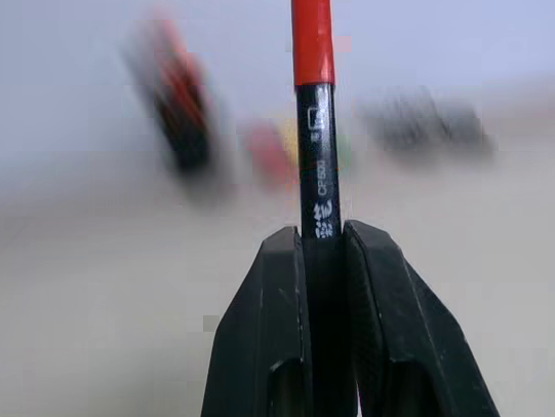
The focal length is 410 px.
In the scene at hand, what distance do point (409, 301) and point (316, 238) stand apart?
0.031 meters

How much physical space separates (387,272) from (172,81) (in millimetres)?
433

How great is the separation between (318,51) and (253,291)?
0.063 metres

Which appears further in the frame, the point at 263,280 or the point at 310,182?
the point at 310,182

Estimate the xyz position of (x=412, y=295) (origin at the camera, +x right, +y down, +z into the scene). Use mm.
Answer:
(23, 15, 68)

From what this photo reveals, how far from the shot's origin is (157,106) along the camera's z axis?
0.478 metres

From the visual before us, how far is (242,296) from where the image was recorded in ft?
0.238

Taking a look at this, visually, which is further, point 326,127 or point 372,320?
point 326,127

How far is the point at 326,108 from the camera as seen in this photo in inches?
3.95

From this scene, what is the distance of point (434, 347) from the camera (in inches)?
2.40

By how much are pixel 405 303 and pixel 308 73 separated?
6.2cm

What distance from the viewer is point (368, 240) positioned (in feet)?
0.271

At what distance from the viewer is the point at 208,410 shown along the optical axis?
0.187 feet

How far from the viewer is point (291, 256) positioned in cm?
8.0

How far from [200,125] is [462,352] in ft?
1.510

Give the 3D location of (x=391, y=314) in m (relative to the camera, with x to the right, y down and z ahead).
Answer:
(0.018, 0.017, 0.064)

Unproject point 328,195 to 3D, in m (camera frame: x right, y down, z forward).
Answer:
(0.012, -0.003, 0.097)

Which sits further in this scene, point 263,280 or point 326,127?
point 326,127

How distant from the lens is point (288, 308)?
67mm

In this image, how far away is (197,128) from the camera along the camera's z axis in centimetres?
48.9
